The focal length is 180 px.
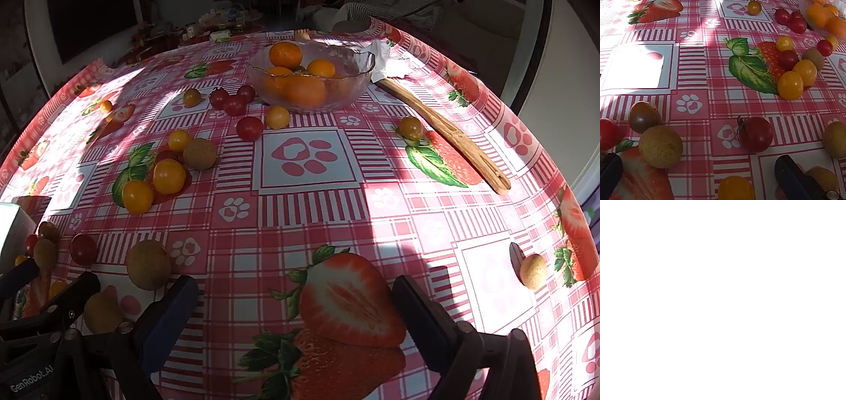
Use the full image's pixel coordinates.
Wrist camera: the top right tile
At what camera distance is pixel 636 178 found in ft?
0.33

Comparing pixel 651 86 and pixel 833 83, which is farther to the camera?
pixel 833 83

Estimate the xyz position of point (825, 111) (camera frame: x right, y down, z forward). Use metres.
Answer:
(0.096, 0.010, 0.150)

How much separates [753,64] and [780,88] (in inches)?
1.60

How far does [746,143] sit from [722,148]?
19mm

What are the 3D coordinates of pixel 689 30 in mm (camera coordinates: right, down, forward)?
(-37, -81, 199)

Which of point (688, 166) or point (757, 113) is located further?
point (757, 113)

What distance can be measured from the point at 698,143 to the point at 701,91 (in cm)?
4.5

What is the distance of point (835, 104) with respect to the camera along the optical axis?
15.7cm

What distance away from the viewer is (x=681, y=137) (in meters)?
0.12

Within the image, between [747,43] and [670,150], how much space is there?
0.14 m

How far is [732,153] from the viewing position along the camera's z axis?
0.389 feet

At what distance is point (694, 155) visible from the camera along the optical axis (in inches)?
4.50

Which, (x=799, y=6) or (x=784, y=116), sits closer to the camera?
(x=784, y=116)

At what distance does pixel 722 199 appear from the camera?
89 millimetres

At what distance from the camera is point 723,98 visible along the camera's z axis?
5.72 inches

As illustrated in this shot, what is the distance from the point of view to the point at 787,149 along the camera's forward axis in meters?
0.12
